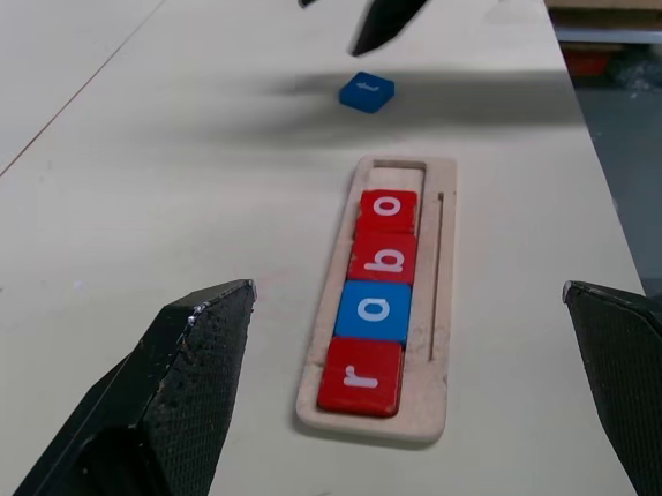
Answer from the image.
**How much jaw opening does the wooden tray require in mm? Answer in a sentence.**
Edge to edge, the wooden tray spans 60 mm.

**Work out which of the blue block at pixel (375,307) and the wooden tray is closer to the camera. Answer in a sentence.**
Weighing the blue block at pixel (375,307) against the wooden tray for camera distance, the nearer is the wooden tray.

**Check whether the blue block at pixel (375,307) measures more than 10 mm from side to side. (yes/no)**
Yes

